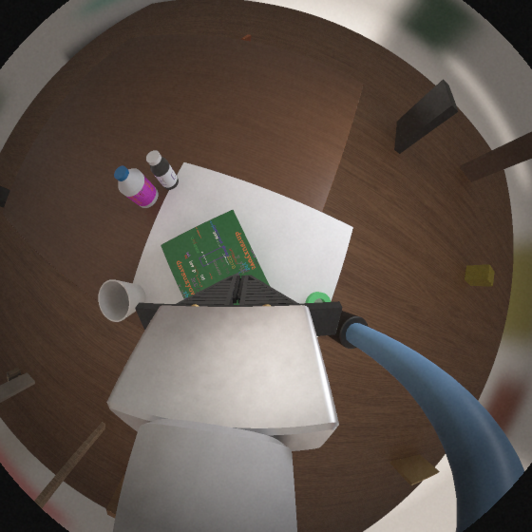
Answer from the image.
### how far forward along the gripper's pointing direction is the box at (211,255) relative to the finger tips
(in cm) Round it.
Still 25 cm.

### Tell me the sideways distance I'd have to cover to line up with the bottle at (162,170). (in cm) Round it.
Looks like 20 cm left.

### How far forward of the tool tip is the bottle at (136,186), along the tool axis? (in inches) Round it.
Close to 10 in.

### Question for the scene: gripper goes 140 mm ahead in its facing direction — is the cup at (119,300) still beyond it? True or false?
true

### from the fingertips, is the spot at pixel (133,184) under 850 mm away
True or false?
true

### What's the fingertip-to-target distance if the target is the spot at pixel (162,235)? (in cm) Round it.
The spot at pixel (162,235) is 40 cm away.

